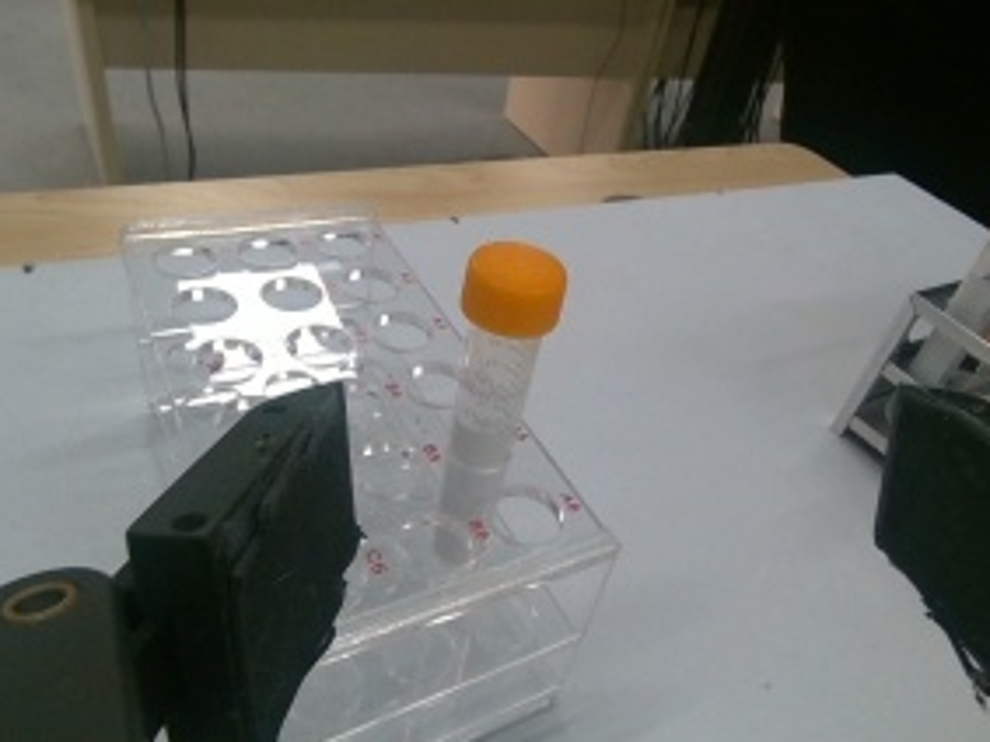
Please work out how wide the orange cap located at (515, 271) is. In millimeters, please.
20 mm or so.

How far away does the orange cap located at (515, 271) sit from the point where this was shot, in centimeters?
About 15.3 cm.

